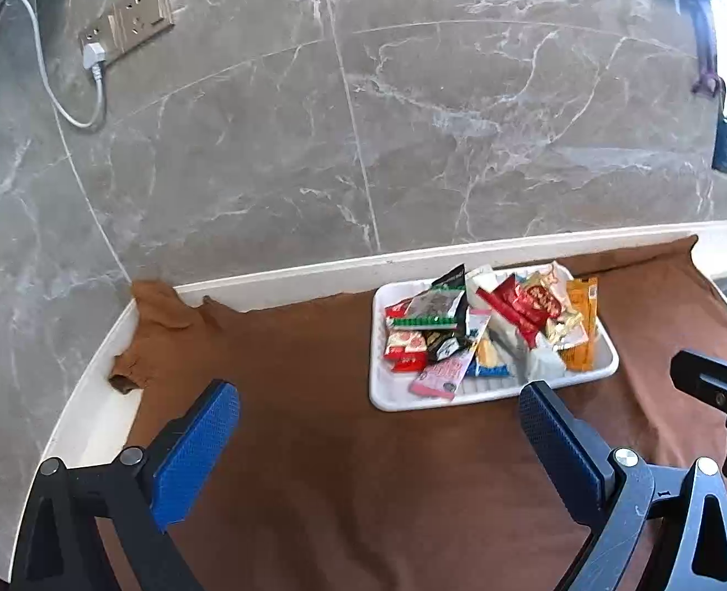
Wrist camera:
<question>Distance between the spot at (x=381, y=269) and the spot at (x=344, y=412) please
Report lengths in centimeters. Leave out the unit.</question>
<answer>23.0</answer>
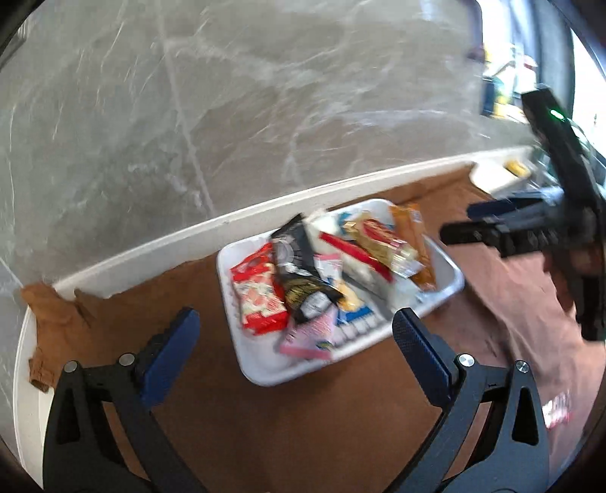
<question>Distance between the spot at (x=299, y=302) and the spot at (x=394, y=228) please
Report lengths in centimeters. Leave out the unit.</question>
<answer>19.8</answer>
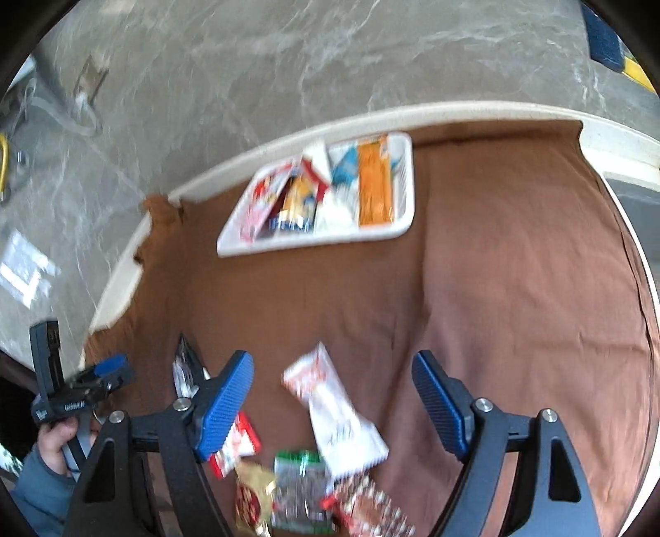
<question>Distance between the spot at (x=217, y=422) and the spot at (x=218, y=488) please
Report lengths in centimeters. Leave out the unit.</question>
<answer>21.5</answer>
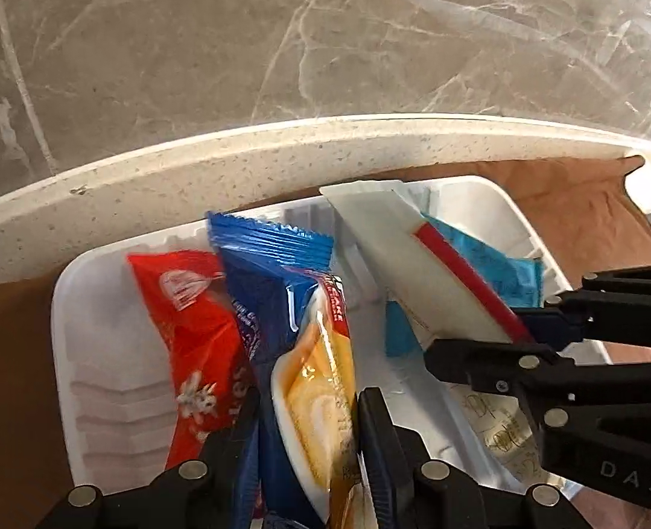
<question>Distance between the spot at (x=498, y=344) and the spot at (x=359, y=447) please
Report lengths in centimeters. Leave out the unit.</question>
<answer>6.9</answer>
